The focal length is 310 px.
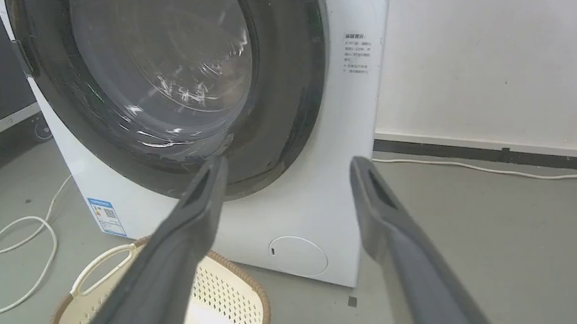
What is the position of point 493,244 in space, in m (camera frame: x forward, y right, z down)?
(0.717, 0.467, 0.188)

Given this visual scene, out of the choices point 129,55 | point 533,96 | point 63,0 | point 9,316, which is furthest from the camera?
point 533,96

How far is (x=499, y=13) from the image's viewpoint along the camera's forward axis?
74.9 centimetres

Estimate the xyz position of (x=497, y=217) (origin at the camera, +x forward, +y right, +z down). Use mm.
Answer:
(782, 522, 139)

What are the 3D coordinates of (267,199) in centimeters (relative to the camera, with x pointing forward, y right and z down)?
(53.7, -3.8, 6.5)

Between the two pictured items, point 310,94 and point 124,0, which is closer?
point 310,94

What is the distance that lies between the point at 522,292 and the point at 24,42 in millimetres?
989

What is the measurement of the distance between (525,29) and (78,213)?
1.294 metres

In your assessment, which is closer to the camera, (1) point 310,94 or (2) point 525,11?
(1) point 310,94

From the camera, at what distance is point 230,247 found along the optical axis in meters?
0.643

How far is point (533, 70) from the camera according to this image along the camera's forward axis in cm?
79.8

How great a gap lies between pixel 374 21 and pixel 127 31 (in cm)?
38.8

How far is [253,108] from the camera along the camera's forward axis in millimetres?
393

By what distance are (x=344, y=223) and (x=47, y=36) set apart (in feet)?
1.823

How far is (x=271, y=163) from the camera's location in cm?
42.4

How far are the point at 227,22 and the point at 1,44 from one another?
1098 millimetres

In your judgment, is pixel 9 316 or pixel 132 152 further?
pixel 9 316

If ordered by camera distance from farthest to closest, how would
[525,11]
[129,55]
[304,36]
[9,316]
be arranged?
[525,11] → [9,316] → [129,55] → [304,36]

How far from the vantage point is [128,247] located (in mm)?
550

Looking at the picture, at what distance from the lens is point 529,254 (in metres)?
0.687

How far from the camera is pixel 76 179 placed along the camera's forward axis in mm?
660

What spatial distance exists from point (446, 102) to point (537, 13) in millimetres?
293

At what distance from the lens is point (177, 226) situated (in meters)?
0.081
